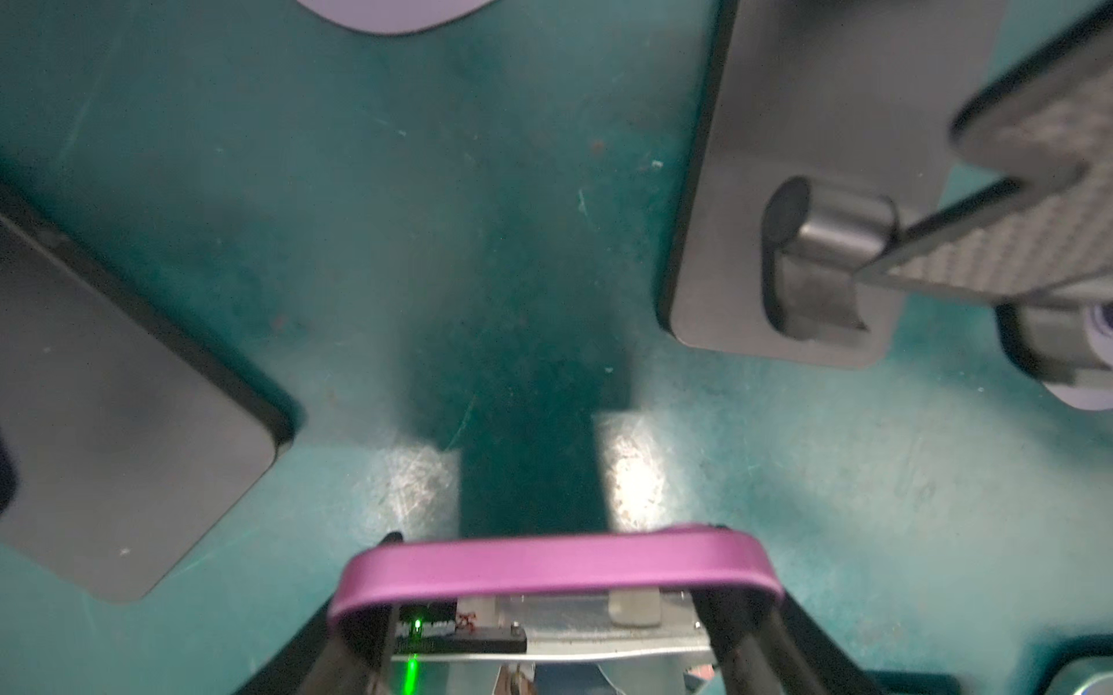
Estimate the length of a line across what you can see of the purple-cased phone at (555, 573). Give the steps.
True span ≈ 6.8 cm
Opposite edges: (338, 586), (770, 562)
Apparent span = √((770 − 338)² + (586 − 562)²) = 433 px
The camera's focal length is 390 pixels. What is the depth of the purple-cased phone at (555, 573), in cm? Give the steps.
Distance = focal length × true span / apparent span = 390 × 6.8 / 433 = 6.1 cm
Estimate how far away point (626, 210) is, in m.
0.108
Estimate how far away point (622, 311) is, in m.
0.115
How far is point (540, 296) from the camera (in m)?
0.111
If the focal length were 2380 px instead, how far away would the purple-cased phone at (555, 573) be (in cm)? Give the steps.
Distance = focal length × true span / apparent span = 2380 × 6.8 / 433 = 37.4 cm
